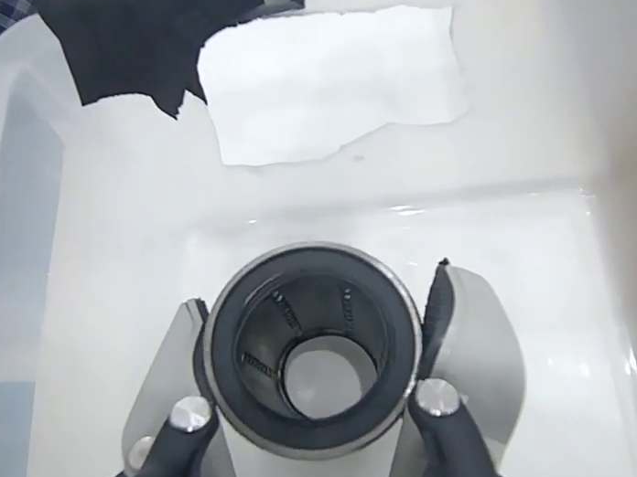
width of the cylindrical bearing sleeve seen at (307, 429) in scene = 5.1 centimetres
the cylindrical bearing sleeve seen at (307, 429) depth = 9.9 centimetres
